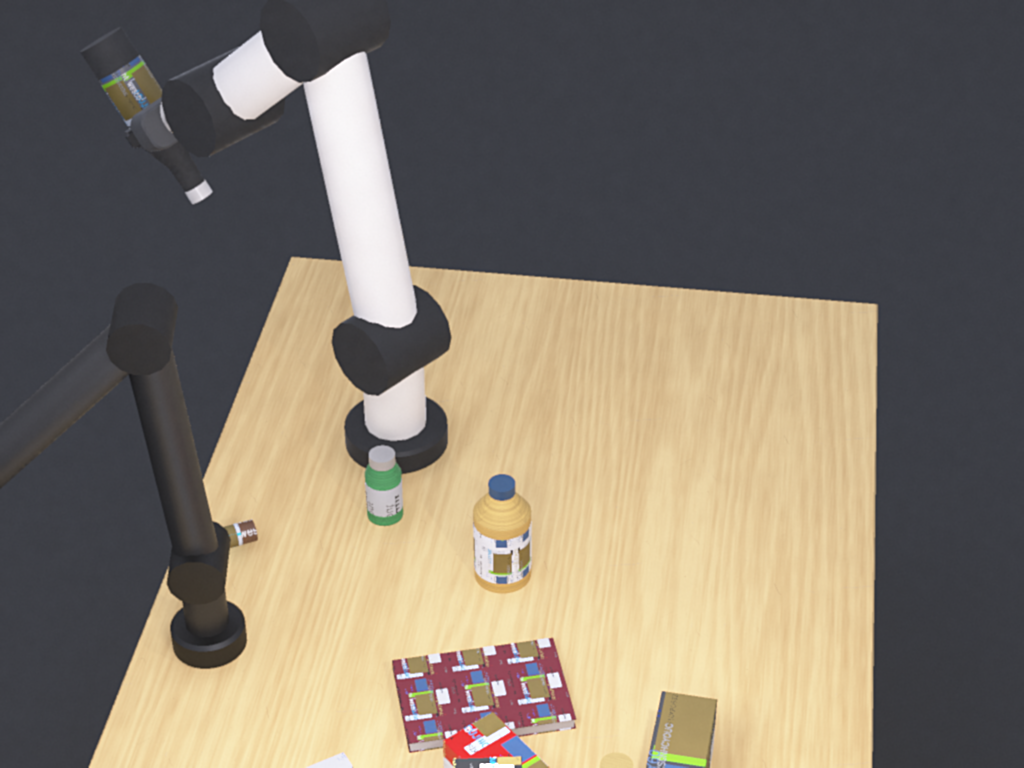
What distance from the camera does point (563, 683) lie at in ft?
7.18

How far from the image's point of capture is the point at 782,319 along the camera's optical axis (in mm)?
2716

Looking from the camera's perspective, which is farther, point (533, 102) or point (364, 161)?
point (533, 102)

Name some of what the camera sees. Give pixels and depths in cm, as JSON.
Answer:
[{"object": "bottle", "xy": [502, 537], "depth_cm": 226.4}]

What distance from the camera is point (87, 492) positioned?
337.1 centimetres

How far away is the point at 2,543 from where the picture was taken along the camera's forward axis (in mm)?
3276

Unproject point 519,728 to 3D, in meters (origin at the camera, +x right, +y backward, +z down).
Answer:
(0.008, -2.145, 0.358)

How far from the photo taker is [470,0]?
4680mm

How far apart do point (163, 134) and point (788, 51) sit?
7.594 feet

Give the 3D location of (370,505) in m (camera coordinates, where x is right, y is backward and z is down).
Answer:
(-0.164, -2.394, 0.141)

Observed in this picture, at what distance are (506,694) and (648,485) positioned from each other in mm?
388

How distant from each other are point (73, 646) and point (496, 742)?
1.23 meters

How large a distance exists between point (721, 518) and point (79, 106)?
2351mm

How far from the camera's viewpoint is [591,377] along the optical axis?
103.22 inches

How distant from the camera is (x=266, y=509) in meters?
2.43

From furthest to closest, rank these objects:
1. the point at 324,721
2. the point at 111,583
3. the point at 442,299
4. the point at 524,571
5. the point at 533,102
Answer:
the point at 533,102, the point at 111,583, the point at 442,299, the point at 524,571, the point at 324,721

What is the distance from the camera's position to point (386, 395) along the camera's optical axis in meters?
2.43

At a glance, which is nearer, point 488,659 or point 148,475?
point 488,659
